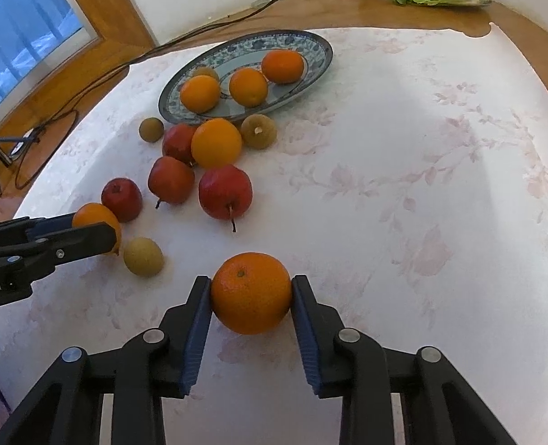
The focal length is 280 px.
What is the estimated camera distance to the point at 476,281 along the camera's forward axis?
0.356 feet

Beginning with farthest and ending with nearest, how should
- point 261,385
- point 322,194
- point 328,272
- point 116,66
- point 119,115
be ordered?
point 116,66, point 119,115, point 322,194, point 328,272, point 261,385

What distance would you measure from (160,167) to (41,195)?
24.4cm

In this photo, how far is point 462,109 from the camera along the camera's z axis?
0.527ft

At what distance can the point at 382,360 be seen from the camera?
6.8 centimetres

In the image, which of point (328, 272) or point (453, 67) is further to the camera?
point (453, 67)

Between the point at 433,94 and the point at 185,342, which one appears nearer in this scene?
the point at 185,342

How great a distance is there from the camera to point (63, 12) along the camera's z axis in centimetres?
46.2

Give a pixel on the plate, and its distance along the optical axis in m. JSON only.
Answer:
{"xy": [320, 45], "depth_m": 0.227}

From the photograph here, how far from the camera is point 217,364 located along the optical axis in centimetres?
12.5

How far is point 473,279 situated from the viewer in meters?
0.109

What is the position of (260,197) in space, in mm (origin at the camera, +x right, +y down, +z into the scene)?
(-8, -15, 171)

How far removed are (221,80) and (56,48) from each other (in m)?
0.616

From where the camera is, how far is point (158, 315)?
14.6cm

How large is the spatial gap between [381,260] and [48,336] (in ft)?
0.800

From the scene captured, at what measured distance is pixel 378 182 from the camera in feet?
0.505

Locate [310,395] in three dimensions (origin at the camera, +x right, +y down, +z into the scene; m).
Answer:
(0.018, 0.078, 0.107)

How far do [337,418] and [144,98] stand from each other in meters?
0.372
